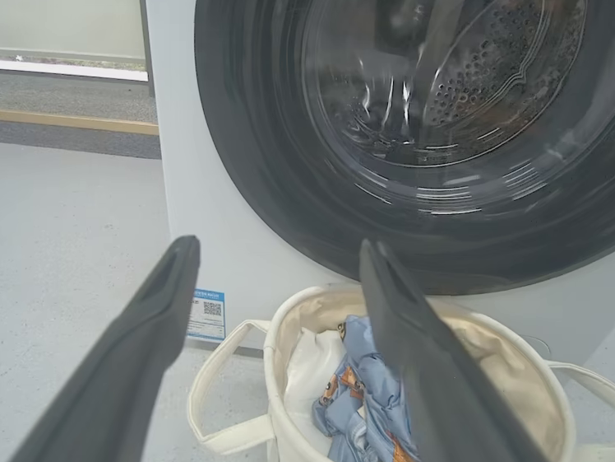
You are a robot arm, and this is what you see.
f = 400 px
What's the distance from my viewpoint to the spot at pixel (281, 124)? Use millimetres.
418
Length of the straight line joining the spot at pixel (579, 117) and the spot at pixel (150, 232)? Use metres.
0.840
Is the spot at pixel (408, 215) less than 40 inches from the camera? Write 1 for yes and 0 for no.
1
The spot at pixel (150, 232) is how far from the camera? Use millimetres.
935
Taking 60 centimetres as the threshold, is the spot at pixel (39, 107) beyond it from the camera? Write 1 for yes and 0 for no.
1
